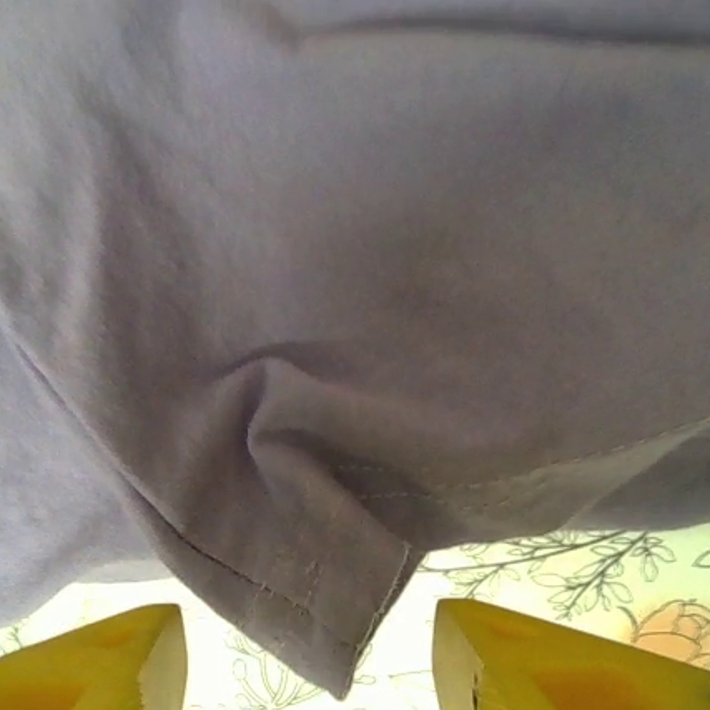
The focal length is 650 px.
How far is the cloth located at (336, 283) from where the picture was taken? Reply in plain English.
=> Its depth is about 149 millimetres.
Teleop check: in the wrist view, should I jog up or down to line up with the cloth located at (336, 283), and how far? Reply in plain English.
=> Moving 29 millimetres up aligns it.
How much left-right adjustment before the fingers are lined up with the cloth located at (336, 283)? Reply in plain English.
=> About 7 millimetres right.
